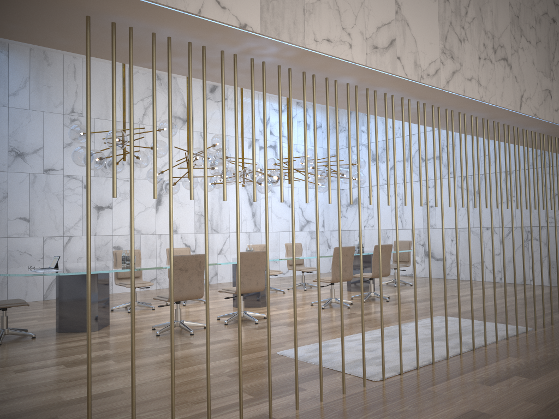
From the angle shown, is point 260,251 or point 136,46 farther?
point 260,251

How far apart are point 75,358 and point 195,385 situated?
1.73 metres

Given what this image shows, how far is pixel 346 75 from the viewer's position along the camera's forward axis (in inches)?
152

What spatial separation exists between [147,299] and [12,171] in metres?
3.55

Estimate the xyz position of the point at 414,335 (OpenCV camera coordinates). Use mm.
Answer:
(1570, 1462, 5625)

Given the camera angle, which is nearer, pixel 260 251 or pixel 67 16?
pixel 67 16

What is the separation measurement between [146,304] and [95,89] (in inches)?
198

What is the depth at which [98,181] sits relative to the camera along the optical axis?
1029 cm

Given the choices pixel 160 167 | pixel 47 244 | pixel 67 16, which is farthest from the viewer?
pixel 160 167

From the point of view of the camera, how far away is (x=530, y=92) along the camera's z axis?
544 centimetres

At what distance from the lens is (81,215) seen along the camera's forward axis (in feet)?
32.9

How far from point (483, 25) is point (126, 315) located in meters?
6.26

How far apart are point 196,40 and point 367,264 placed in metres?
7.50

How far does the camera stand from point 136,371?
445 centimetres

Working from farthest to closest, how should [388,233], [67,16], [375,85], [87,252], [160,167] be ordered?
[388,233] → [160,167] → [375,85] → [67,16] → [87,252]

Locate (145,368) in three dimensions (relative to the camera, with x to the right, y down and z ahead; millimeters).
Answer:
(-1260, 1496, 4551)

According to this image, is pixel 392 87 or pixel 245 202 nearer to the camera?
pixel 392 87

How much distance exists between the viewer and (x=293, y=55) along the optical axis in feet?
11.2

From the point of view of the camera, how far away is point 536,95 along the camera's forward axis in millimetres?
5533

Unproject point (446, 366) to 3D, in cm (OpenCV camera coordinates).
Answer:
(152, 143, 440)

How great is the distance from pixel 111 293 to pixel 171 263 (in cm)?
819

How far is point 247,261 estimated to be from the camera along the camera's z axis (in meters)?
6.66

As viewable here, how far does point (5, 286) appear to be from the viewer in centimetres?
910
